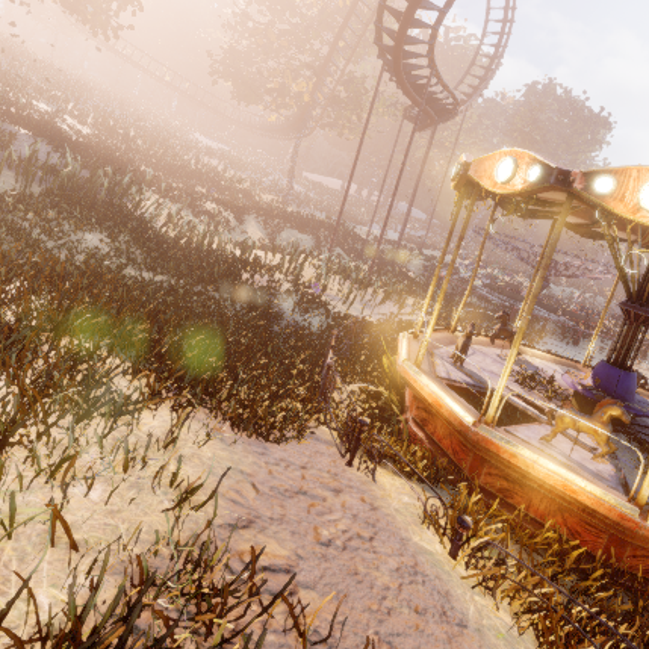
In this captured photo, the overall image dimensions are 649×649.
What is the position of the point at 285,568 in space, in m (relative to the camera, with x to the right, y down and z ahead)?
(-0.31, 1.93, 4.15)

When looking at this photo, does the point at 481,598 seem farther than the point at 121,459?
Yes

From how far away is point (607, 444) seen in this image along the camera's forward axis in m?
6.62

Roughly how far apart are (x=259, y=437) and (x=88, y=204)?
10.8 meters

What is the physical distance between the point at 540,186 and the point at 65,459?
19.6 ft

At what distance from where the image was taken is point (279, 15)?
36.0 meters

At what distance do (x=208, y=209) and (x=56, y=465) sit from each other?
2304 centimetres

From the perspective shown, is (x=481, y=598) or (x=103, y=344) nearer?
(x=481, y=598)

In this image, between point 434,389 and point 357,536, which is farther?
point 434,389

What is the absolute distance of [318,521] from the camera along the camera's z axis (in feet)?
16.4

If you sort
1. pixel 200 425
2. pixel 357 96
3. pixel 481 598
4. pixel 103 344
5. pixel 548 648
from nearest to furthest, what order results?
pixel 548 648 → pixel 481 598 → pixel 200 425 → pixel 103 344 → pixel 357 96

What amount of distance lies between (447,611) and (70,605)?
305 cm

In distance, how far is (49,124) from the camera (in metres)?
24.6

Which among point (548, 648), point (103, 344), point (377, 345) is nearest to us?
point (548, 648)

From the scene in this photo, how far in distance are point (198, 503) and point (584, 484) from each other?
14.8ft

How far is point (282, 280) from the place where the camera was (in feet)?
48.3

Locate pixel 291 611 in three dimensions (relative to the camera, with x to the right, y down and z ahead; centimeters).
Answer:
(-22, 188, 346)

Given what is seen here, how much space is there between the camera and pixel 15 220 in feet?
35.2

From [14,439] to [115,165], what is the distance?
22.0 meters

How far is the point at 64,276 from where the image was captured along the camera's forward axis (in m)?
8.33

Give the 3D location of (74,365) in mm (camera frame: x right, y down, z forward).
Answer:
(-2732, 413, 5448)

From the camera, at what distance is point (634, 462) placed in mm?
7516

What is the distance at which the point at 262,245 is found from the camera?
23.3 meters
